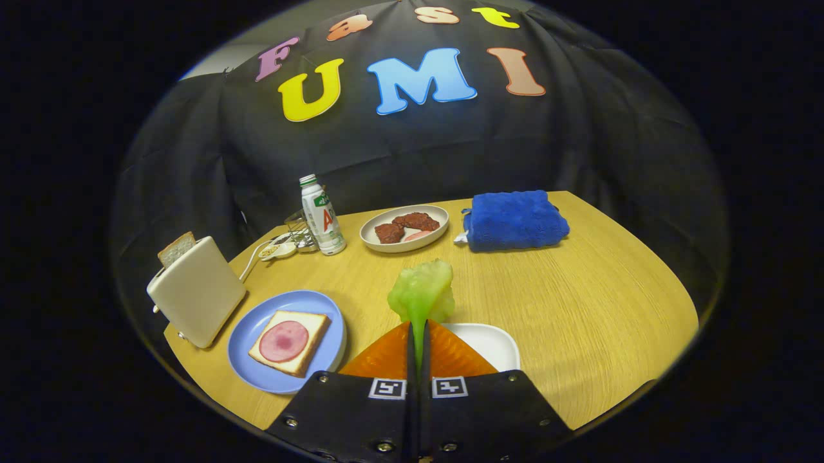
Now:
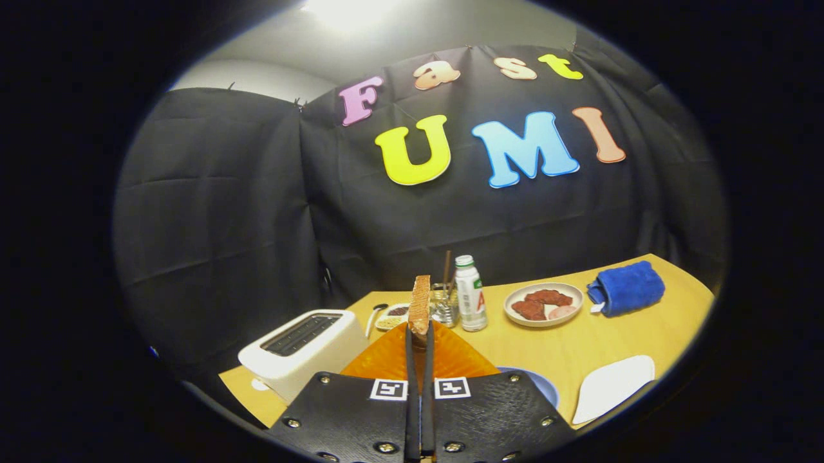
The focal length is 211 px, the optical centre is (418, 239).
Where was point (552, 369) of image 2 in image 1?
[379, 296]
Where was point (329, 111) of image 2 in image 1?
[247, 72]
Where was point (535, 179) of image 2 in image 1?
[425, 105]
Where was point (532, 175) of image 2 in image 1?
[420, 101]
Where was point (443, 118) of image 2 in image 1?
[340, 61]
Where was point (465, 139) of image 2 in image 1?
[360, 77]
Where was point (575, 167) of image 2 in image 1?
[472, 94]
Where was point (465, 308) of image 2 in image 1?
[313, 228]
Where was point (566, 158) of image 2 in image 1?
[462, 86]
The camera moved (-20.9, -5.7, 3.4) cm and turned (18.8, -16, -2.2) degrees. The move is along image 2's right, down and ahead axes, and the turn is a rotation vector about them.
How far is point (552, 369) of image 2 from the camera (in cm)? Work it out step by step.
Same point in image 1: (379, 296)
Lens distortion: too large to triangulate
Estimated depth ≈ 23.1 cm
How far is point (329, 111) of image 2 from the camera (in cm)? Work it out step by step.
Same point in image 1: (247, 72)
Lens distortion: too large to triangulate
Estimated depth ≈ 91.9 cm
